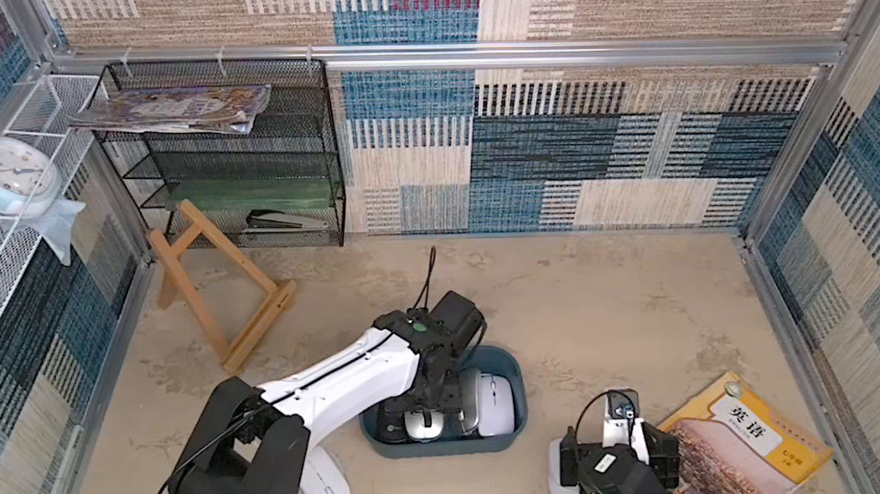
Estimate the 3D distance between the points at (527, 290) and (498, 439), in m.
0.31
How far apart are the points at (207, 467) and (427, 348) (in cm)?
25.0
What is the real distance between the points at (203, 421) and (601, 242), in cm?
89.3
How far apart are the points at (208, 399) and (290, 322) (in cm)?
58.1
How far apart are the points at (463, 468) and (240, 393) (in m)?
0.49
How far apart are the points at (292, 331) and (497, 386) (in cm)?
36.6
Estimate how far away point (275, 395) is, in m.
0.54
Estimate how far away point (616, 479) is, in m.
0.62
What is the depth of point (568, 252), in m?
1.20
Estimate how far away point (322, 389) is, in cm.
56.6
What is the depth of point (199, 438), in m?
0.53
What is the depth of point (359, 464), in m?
0.93
